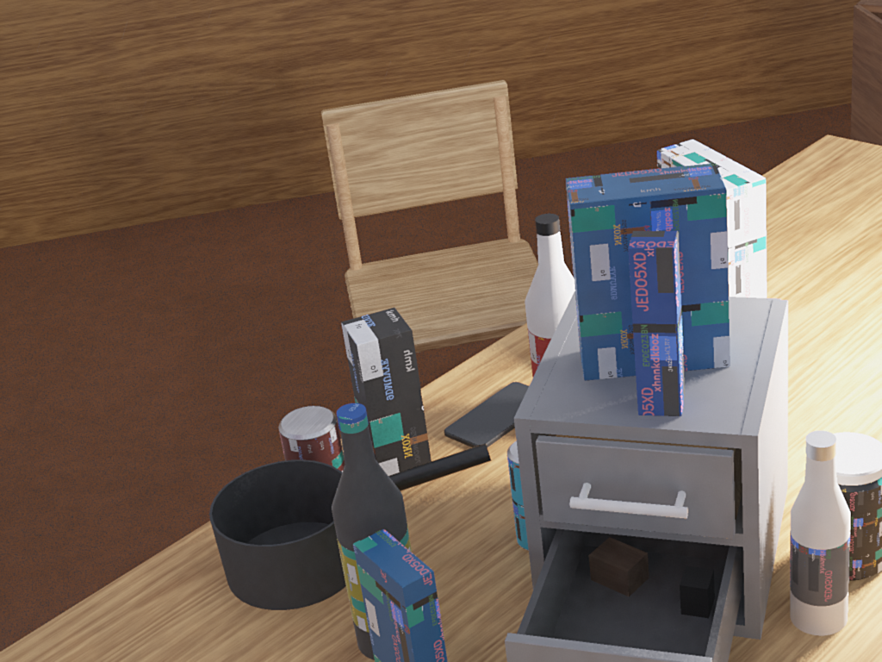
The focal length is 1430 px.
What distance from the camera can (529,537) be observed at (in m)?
1.553

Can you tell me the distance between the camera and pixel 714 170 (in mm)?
1454

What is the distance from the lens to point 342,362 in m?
3.916

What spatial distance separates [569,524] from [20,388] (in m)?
2.802

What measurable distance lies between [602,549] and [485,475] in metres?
0.281

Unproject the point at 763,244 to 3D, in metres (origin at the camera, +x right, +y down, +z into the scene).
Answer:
(0.430, -0.115, 1.914)

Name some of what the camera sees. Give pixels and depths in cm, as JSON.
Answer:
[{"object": "block", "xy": [618, 566], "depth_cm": 157.4}, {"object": "box", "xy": [388, 388], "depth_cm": 178.6}]

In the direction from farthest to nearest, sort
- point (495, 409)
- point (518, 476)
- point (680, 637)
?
point (495, 409)
point (518, 476)
point (680, 637)

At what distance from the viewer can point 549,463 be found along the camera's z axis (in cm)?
148.0

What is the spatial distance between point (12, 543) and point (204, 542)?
1734 mm

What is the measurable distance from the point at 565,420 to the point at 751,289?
0.575 m

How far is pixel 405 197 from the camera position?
3305 millimetres

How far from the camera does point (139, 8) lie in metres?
4.558

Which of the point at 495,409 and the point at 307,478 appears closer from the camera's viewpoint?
the point at 307,478

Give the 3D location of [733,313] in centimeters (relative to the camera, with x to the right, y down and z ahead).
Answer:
(32.9, -2.0, 161.4)

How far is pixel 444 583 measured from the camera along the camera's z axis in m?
1.669

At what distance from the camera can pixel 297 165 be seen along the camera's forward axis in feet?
16.031

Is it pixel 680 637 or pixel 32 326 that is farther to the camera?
pixel 32 326
